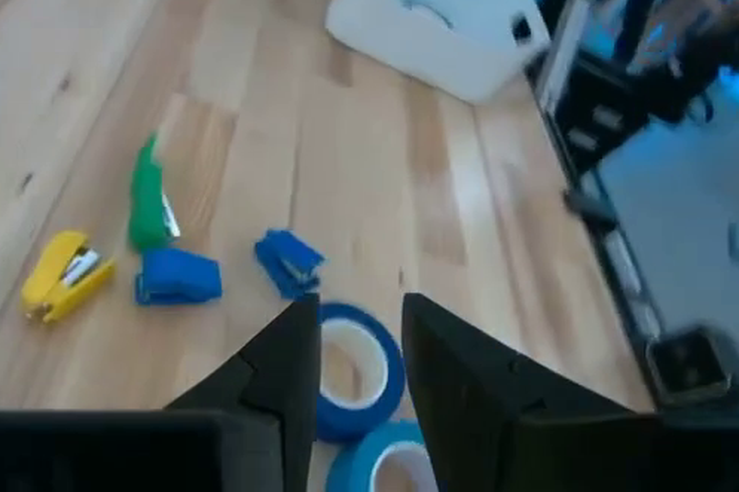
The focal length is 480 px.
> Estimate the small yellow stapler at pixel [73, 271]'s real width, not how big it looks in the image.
I'd say 2.5 cm.
